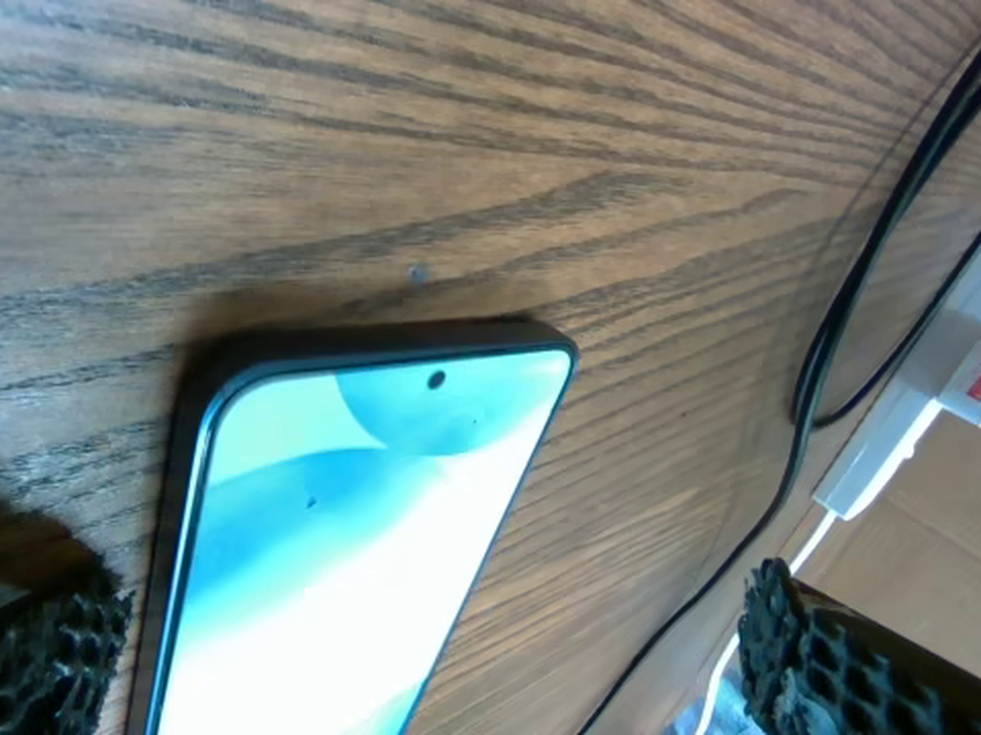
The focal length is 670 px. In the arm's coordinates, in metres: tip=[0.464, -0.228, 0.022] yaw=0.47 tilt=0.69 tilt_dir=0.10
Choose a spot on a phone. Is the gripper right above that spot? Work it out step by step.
Phone: pixel (354, 533)
Spot straight below the gripper: (349, 507)
Offset right in the picture ≈ 0.000 m
Offset up in the picture ≈ -0.008 m
Picture right, in the arm's axes = (cos(yaw), sin(yaw)) = (cos(0.47), sin(0.47)) = (0.892, 0.453)
Picture up, in the arm's axes = (-sin(yaw), cos(yaw)) = (-0.453, 0.892)
Move = offset right * picture right + offset up * picture up = 0.000 * (0.892, 0.453) + (-0.008) * (-0.453, 0.892) = (0.004, -0.007) m
Target = tip + move = (0.464, -0.228) + (0.004, -0.007) = (0.468, -0.235) m
Length of the move = sqrt(0.004^2 + (-0.007)^2) = 0.008 m
Lined up (within 0.02 m)? 0.008 < 0.02, so yes
